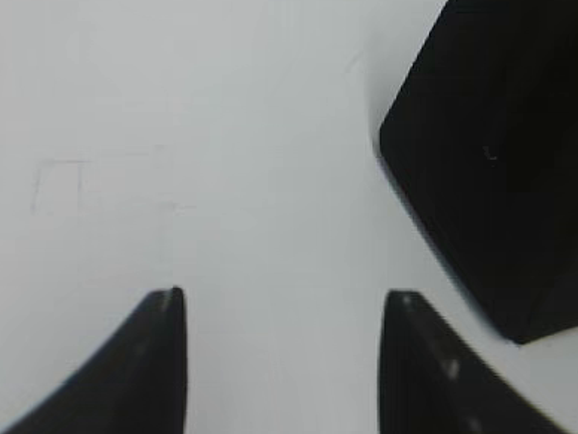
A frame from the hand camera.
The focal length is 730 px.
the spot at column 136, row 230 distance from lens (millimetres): 384
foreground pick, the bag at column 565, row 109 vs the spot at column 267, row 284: bag at column 565, row 109
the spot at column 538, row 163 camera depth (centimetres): 32.4
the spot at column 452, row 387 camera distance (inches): 3.5
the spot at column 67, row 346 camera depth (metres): 0.342
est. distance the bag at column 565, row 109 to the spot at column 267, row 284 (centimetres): 16.5
